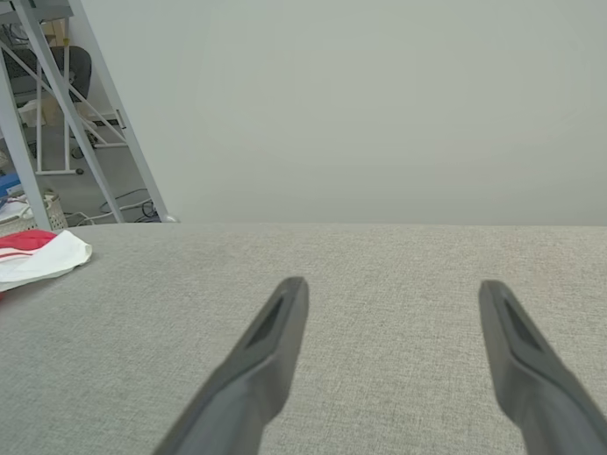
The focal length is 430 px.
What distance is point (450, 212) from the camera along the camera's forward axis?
65.8cm

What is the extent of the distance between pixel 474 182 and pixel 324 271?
0.352 metres

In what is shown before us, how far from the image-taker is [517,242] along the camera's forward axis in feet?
1.208

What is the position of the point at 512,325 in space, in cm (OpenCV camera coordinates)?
(4.3, 2.0, 8.2)

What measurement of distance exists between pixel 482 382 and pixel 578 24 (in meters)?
0.466

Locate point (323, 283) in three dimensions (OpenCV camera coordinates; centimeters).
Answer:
(1.7, 4.7, 36.0)

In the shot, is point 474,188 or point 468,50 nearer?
point 468,50

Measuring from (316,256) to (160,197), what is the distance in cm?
59.8

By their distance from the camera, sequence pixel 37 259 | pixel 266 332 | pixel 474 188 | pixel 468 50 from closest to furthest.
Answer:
pixel 266 332 → pixel 37 259 → pixel 468 50 → pixel 474 188

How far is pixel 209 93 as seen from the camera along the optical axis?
747 millimetres

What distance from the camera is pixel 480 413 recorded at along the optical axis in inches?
8.45

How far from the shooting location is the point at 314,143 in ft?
2.312

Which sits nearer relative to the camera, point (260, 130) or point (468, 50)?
point (468, 50)

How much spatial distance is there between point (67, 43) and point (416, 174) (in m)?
2.363

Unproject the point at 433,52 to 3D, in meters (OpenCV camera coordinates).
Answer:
(0.172, -0.232, 0.558)

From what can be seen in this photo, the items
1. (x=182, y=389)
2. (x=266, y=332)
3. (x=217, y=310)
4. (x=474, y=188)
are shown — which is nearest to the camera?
(x=266, y=332)

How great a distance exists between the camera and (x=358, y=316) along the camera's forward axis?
310mm

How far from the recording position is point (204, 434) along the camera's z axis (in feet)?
0.218

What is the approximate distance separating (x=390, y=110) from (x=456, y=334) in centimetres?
42.9

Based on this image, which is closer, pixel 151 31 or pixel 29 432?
pixel 29 432

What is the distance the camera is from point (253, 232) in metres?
0.497

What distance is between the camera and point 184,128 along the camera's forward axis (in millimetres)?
806

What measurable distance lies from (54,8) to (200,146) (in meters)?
0.951
